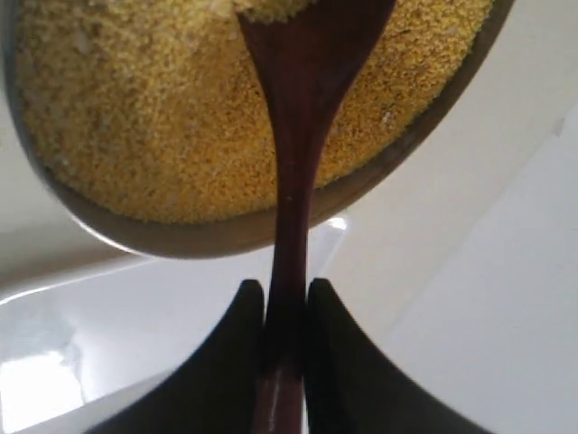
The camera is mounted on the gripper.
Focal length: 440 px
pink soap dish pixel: Not in frame.
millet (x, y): column 136, row 118
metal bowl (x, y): column 181, row 237
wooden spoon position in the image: column 291, row 173
